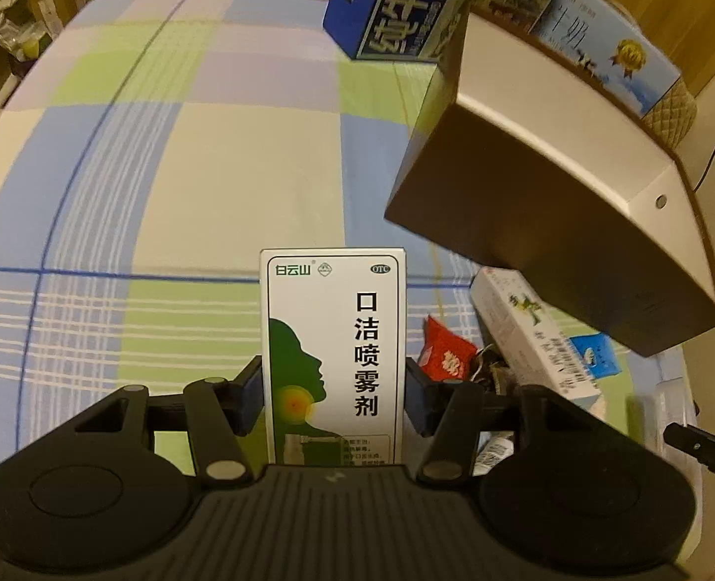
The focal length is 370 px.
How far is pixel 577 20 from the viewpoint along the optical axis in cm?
35.6

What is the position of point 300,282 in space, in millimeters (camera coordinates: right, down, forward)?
(-19, -3, 122)

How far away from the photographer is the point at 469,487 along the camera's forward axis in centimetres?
6.0

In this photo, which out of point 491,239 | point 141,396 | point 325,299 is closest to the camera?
point 141,396

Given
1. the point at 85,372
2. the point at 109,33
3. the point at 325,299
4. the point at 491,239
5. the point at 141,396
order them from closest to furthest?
1. the point at 141,396
2. the point at 325,299
3. the point at 85,372
4. the point at 491,239
5. the point at 109,33

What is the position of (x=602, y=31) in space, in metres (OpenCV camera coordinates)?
(0.357, -0.358, 0.340)

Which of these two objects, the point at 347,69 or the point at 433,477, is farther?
the point at 347,69

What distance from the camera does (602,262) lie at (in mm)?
234

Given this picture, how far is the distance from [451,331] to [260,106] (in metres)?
0.251

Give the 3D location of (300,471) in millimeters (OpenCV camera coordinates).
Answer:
(-10, 33, 62)

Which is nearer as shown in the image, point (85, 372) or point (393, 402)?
point (393, 402)

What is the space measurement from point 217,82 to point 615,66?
0.525 meters

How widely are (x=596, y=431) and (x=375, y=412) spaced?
0.250 feet

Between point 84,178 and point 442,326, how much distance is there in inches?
11.33

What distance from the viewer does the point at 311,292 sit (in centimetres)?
12.2

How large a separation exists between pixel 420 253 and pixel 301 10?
1.275 ft

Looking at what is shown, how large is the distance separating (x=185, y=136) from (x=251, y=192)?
82 mm

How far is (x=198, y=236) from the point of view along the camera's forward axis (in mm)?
232

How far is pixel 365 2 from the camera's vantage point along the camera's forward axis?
0.300 meters

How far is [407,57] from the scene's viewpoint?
38.9 centimetres

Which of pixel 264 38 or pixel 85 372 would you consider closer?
pixel 85 372

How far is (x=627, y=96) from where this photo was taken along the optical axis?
0.371 meters

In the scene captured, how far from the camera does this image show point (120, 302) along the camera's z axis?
198 millimetres
